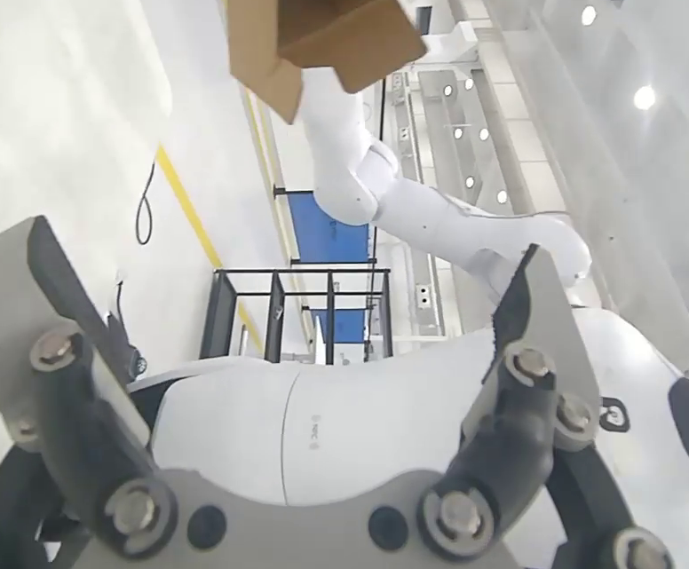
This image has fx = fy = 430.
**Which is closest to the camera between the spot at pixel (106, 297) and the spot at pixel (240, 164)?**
The nearer one is the spot at pixel (106, 297).

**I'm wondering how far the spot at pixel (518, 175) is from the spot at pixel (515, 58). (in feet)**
They're about 5.1 ft apart.

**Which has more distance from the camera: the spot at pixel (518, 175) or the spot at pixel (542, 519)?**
The spot at pixel (518, 175) is the farther one.

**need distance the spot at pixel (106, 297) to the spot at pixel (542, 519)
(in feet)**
Around 1.6 ft, point to point.

